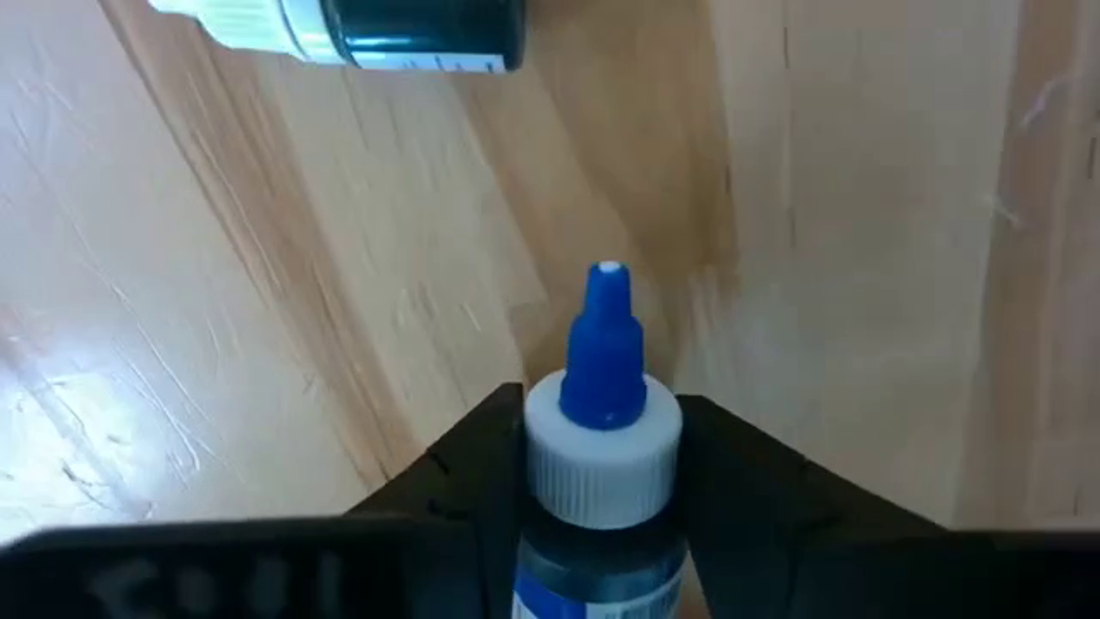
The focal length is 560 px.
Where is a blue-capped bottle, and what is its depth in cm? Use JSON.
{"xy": [602, 544], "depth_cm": 8.8}
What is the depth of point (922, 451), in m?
0.121
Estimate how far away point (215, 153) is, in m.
0.090
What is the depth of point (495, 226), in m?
0.096
